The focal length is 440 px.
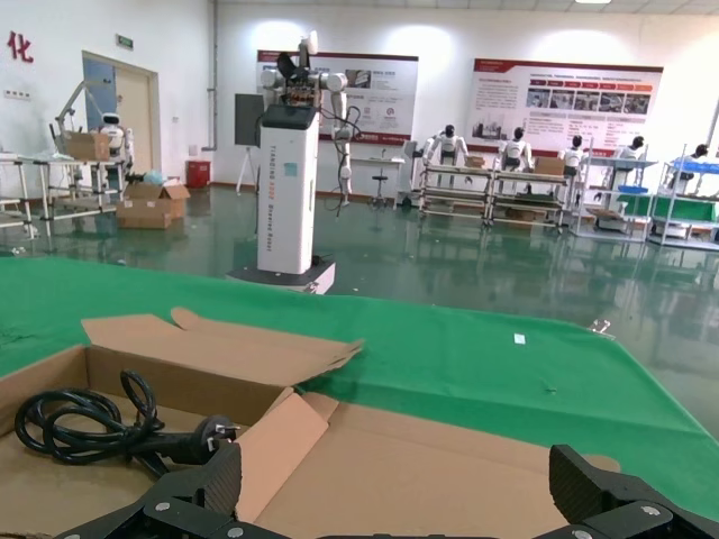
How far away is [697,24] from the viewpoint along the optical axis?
5.730 meters

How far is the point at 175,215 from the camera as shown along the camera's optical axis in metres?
5.273

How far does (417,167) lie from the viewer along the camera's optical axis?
6478mm

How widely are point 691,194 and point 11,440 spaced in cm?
626.7

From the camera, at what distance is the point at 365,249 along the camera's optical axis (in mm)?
4379

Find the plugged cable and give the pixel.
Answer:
(79, 421)

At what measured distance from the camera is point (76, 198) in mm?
5038

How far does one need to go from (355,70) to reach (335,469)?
6911mm

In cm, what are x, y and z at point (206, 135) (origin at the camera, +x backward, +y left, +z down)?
(-691.6, 245.7, -216.2)

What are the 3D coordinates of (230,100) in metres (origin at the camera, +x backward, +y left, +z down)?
(-6.866, 2.054, -2.694)

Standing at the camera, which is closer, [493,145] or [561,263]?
[561,263]

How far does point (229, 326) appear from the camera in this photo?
26.53 inches

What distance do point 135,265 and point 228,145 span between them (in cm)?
397.2

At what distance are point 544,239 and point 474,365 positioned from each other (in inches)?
201.76

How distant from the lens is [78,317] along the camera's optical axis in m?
0.663

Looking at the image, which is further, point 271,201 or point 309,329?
point 271,201

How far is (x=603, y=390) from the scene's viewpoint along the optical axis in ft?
1.817

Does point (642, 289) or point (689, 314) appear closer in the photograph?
point (689, 314)
